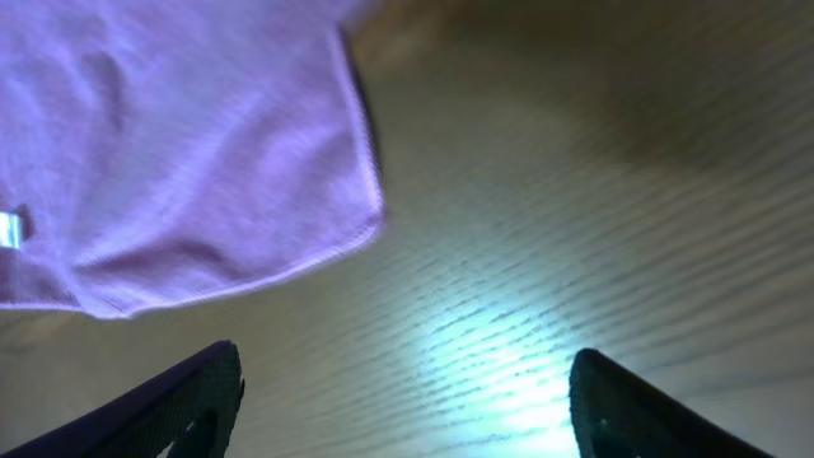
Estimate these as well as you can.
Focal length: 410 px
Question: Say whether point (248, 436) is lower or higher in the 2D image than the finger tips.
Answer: lower

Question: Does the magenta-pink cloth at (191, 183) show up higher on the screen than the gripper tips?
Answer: yes

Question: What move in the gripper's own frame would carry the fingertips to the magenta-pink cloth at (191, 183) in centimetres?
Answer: 9.6 to the left, 1.2 up, 10.3 forward

